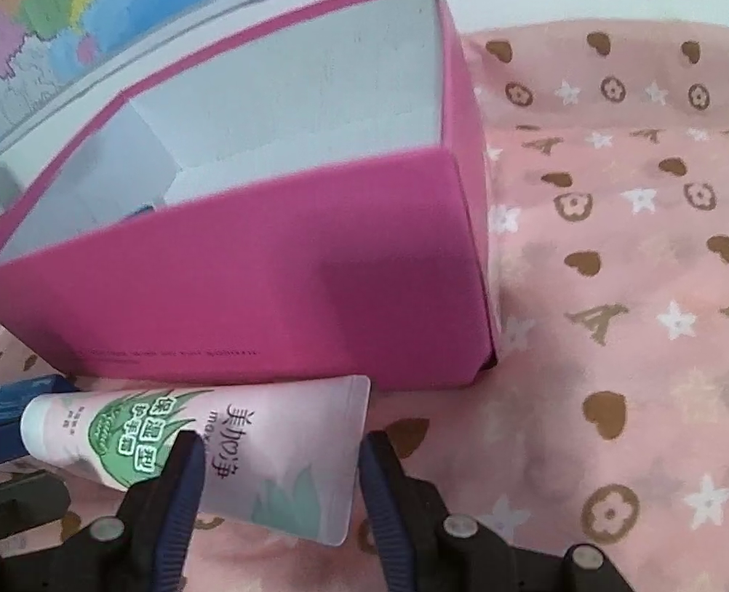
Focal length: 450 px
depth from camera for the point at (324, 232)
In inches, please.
About 4.8 inches.
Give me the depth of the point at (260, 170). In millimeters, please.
About 351 millimeters.
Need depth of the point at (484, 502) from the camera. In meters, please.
About 0.137 meters.
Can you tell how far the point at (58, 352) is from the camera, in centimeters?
About 23.4 centimeters.
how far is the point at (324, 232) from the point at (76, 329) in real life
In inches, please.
About 6.5 inches.
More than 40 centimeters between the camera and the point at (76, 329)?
No.
